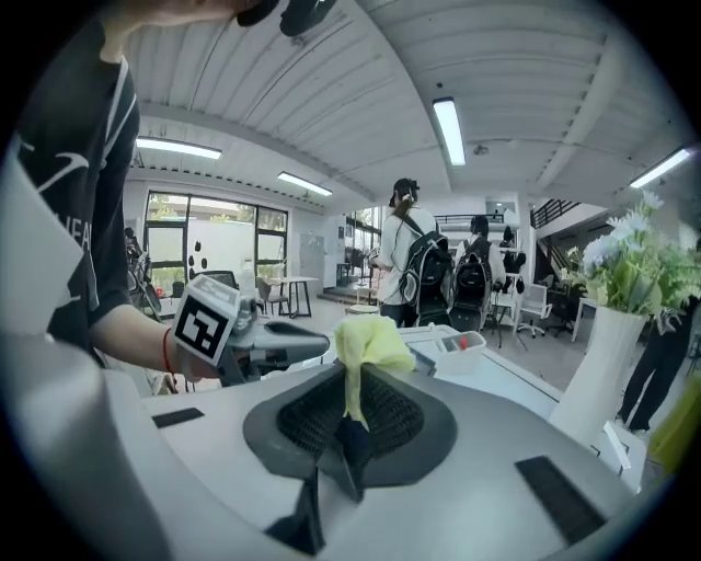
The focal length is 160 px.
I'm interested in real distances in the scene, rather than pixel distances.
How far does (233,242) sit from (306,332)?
432.6 centimetres

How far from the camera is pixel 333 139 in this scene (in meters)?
1.932

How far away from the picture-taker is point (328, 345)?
223 millimetres

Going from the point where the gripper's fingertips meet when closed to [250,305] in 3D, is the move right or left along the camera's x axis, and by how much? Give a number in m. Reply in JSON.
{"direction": "left", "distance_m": 0.132}

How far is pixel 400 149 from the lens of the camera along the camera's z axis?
207.2 cm

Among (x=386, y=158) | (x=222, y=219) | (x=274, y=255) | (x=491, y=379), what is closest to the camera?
(x=491, y=379)

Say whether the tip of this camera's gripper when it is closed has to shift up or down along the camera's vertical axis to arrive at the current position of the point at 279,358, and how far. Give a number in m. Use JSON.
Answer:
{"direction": "down", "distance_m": 0.042}

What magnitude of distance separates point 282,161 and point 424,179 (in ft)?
8.949

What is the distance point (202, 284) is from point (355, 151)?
2.952 m

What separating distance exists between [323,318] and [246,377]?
3.061m

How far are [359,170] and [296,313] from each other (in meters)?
3.000

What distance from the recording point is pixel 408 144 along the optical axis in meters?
1.918

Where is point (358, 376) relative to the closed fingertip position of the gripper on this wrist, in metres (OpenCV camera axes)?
(0.010, 0.009, -0.006)

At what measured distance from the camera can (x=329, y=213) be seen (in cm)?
471.0

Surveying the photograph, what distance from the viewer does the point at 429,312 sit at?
89.1cm

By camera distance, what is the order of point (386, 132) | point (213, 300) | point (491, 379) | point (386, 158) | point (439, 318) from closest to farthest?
point (213, 300) → point (491, 379) → point (439, 318) → point (386, 132) → point (386, 158)

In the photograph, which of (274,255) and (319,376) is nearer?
(319,376)

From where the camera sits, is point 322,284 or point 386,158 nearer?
point 386,158

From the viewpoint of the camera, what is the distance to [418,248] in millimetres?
842

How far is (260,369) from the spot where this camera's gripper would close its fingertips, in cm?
15.4

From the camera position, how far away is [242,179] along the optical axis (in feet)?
9.275

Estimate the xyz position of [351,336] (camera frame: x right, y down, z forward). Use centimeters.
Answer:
(-0.2, 3.5, 10.3)

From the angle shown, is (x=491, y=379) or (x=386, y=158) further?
(x=386, y=158)

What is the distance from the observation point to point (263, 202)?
368.1cm

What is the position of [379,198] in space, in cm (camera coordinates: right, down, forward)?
(65.2, -213.3, 391.1)

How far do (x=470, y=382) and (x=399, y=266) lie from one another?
27.71 inches

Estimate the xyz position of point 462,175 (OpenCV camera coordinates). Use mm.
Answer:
(2105, -2071, 2529)
